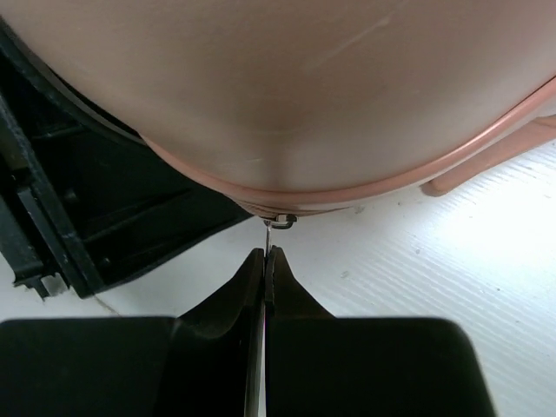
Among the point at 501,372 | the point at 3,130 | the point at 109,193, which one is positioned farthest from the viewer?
the point at 501,372

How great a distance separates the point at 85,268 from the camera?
126mm

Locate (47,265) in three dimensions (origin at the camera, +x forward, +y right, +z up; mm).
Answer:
(124, -85, -20)

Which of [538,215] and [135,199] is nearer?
[135,199]

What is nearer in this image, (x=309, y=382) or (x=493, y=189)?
(x=309, y=382)

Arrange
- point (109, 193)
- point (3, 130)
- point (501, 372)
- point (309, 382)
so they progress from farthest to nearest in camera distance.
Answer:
point (501, 372), point (109, 193), point (3, 130), point (309, 382)

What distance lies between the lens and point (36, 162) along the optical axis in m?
0.11

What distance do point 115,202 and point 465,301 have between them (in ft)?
0.68

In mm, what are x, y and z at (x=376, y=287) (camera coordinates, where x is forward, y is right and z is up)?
(226, 64, -50)

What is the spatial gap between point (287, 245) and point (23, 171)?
6.37 inches

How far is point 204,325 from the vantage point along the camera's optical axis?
0.07 meters

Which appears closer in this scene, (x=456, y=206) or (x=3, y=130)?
(x=3, y=130)

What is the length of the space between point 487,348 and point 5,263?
374 mm

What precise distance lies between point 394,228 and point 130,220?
16.3cm

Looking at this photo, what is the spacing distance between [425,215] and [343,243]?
56 millimetres

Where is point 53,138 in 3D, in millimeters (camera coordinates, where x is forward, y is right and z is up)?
(114, -76, 24)

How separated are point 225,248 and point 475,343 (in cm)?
17.5

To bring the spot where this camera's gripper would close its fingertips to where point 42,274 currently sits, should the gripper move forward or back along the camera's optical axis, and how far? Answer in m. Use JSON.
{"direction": "back", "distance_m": 0.026}

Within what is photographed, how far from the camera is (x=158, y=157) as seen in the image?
0.14 m

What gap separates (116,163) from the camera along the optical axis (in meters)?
0.13

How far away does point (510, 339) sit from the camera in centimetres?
20.6

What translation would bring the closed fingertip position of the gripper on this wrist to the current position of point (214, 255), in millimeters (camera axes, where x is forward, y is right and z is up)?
(104, -43, -14)

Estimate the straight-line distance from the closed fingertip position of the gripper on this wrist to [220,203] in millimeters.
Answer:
32

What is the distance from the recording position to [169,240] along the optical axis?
14.7cm

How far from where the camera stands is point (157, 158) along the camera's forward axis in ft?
0.45

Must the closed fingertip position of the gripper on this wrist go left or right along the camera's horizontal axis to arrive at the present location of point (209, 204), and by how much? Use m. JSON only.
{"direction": "left", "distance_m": 0.026}

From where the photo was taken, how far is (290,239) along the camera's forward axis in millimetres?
242
